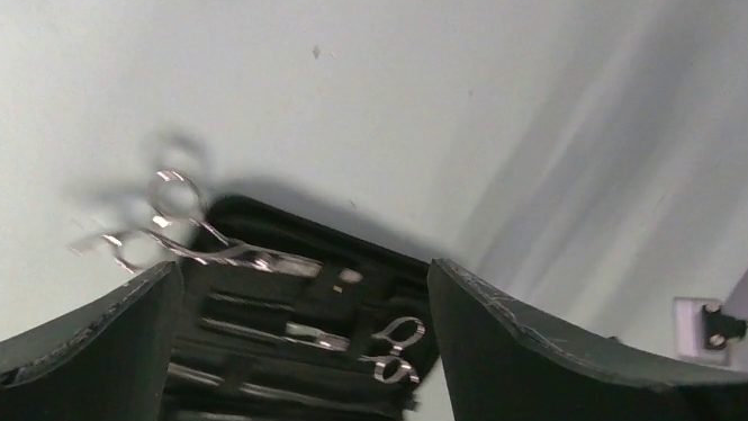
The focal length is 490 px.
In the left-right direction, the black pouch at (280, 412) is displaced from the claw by 0.7 inches left.
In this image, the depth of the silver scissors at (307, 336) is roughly 12.0 inches.
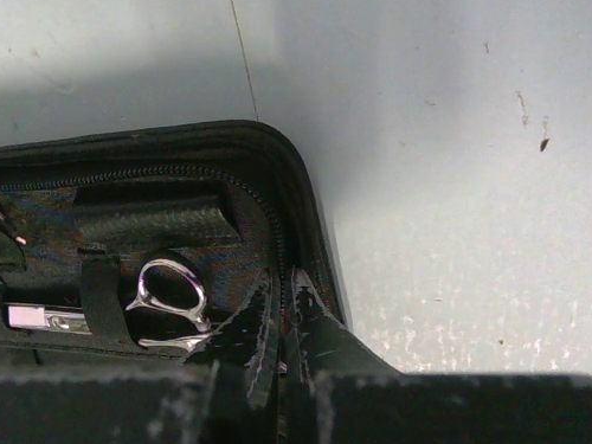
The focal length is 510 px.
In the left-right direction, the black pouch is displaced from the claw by 2.6 inches left.
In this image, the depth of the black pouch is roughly 6.3 inches.
